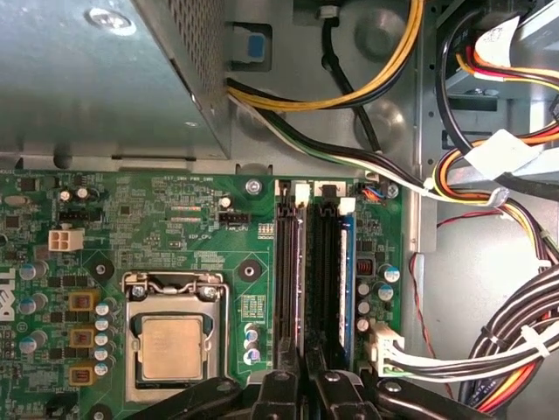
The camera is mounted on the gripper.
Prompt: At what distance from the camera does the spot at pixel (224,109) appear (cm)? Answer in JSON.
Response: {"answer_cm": 16}

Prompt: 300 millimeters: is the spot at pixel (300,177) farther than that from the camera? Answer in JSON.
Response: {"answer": false}

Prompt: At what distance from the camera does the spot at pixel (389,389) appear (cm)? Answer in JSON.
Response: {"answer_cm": 10}

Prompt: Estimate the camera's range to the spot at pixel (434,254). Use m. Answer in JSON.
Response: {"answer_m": 0.20}

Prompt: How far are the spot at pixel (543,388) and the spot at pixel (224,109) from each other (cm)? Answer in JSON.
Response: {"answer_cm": 25}

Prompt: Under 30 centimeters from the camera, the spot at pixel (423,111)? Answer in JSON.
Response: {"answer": true}

